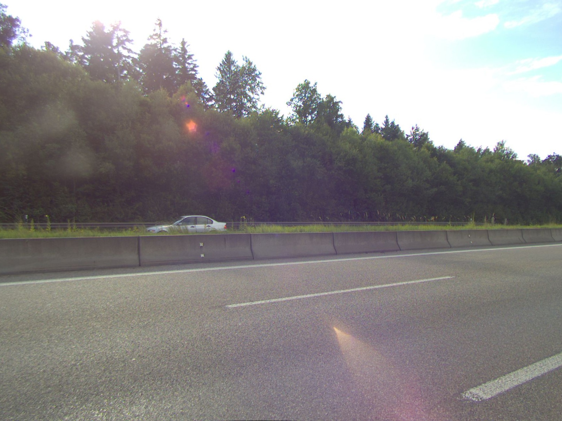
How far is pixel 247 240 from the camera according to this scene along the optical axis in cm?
1128

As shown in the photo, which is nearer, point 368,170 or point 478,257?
point 478,257

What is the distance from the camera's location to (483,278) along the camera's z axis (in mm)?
8384

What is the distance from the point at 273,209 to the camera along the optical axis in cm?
3705

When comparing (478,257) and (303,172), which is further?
(303,172)

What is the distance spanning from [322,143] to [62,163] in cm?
2739

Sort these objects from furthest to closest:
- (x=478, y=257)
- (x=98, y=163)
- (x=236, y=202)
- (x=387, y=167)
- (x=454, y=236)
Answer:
1. (x=387, y=167)
2. (x=236, y=202)
3. (x=98, y=163)
4. (x=454, y=236)
5. (x=478, y=257)

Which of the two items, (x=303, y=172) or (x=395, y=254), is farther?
(x=303, y=172)

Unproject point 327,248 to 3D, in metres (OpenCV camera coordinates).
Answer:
(1.72, 1.37, 12.89)

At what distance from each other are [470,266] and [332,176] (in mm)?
33020

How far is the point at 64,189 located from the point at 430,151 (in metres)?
50.0

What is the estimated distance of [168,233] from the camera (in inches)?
392

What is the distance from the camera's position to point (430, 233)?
16.4 m

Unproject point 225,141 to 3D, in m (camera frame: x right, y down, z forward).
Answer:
(-5.25, -6.25, 32.53)

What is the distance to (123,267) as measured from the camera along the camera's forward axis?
8800 millimetres

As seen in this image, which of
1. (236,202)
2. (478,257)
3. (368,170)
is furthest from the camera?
(368,170)

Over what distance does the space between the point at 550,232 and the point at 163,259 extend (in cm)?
2428

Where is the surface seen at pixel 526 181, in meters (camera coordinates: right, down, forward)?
(43.46, -4.90, 63.74)

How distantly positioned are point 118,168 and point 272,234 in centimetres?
2266

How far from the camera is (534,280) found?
8.22m

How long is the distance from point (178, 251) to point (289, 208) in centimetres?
2898

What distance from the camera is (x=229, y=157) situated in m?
33.5

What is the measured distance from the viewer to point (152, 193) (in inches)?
1220
